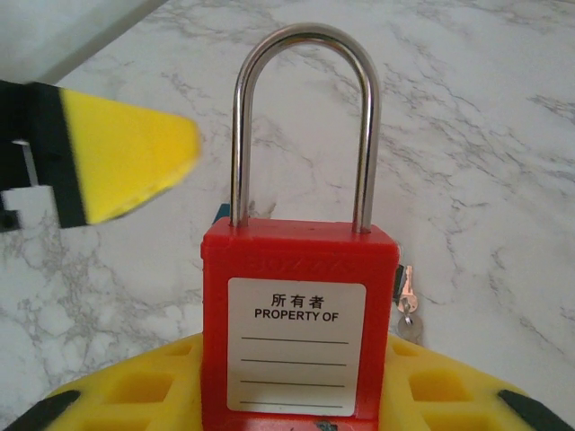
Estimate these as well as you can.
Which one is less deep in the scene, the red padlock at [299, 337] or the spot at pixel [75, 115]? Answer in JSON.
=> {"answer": "red padlock at [299, 337]"}
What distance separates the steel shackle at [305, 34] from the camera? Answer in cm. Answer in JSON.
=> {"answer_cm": 6.9}
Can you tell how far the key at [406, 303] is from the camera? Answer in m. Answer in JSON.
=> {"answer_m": 0.267}
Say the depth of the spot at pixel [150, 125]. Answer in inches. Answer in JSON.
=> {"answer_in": 6.0}
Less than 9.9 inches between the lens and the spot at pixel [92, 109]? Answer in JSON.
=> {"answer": true}
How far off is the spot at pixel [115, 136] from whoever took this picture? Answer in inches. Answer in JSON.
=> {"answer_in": 5.9}
